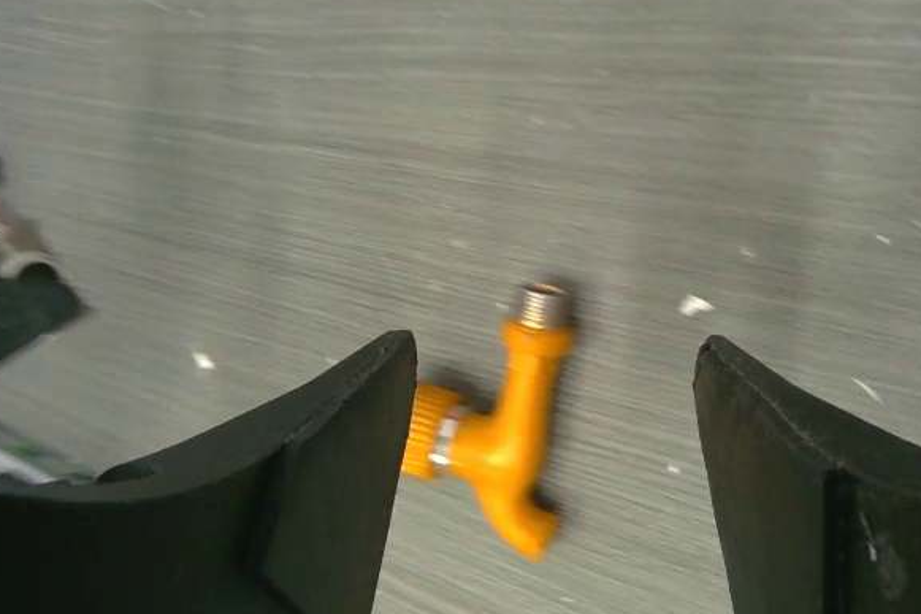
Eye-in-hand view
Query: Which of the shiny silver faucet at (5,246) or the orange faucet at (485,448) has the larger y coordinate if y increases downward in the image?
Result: the orange faucet
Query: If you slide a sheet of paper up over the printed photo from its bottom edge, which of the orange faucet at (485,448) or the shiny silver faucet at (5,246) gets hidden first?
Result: the orange faucet
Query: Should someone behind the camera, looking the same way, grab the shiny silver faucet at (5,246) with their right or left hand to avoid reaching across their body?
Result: left
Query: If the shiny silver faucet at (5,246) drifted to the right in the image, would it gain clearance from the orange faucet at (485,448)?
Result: no
